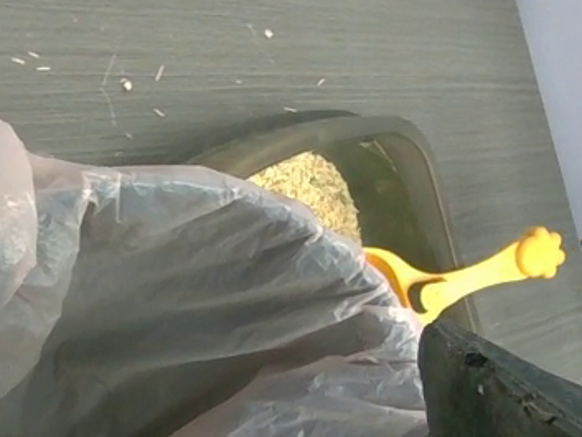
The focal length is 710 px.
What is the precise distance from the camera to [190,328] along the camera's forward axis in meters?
0.29

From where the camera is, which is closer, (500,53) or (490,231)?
(490,231)

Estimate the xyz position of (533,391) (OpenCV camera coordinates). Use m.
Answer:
(0.034, 0.025, 0.104)

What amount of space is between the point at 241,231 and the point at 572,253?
67.3 cm

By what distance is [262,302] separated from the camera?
271 mm

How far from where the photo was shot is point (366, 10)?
0.71 metres

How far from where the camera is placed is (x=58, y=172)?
0.649 feet

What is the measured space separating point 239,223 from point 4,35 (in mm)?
319

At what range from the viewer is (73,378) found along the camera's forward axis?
355 millimetres

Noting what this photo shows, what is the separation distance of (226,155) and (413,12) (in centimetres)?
37.9

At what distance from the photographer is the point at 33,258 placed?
0.586 ft

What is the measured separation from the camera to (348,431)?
26.9 cm

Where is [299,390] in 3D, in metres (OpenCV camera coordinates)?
(0.003, 0.067, 0.278)

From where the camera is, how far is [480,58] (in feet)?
2.64

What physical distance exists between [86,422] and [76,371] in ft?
0.12

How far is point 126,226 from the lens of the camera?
217 mm

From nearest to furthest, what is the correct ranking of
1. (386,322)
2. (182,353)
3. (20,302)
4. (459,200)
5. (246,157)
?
(20,302)
(386,322)
(182,353)
(246,157)
(459,200)

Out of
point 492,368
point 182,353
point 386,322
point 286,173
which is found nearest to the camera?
point 492,368

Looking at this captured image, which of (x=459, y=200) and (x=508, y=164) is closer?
(x=459, y=200)

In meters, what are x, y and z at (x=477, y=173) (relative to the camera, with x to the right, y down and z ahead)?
(0.188, -0.045, 0.755)

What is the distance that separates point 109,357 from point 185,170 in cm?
13.9

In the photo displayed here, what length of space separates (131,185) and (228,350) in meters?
0.11
